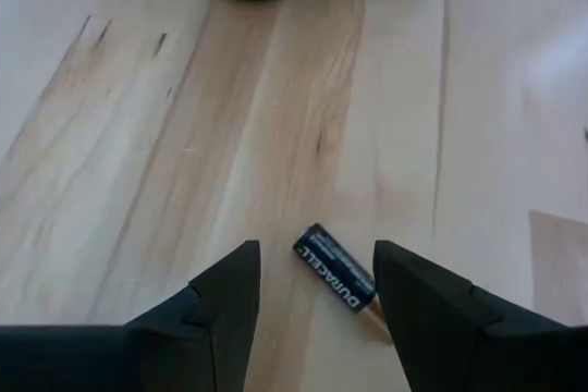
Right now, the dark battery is 1.7 centimeters from the gripper tips.
